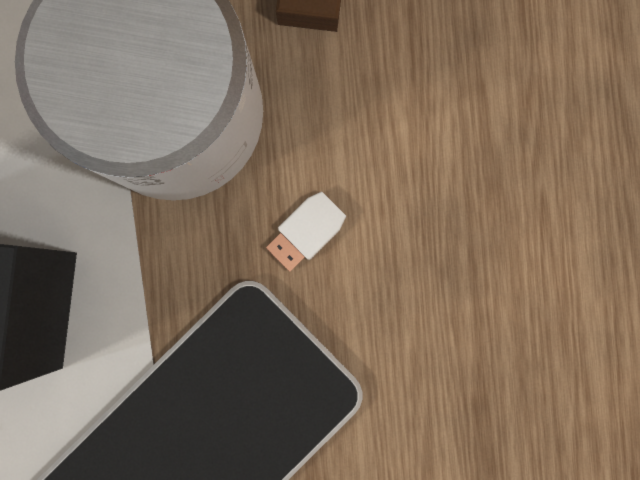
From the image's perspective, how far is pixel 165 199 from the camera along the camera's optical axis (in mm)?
435

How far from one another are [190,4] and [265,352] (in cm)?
15.6

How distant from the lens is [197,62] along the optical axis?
1.092 feet

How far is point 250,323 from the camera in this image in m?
0.431

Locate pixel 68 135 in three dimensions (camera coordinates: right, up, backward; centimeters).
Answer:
(-7.9, 3.3, -33.2)

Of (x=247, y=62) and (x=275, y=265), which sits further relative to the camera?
(x=275, y=265)

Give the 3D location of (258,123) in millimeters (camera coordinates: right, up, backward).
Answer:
(-24, 46, -419)

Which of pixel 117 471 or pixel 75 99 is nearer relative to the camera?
pixel 75 99

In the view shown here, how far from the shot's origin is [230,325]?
0.431 meters

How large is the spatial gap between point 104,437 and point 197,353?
5.1 cm

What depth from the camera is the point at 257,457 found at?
43.0 cm

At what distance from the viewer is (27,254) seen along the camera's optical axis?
1.200 feet

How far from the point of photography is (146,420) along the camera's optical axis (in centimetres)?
43.0

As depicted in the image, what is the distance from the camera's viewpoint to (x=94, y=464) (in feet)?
1.409

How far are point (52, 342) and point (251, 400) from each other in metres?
0.083

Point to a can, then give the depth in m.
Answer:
[142,90], 0.332 m

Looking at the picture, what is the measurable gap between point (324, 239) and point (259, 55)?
8.3cm
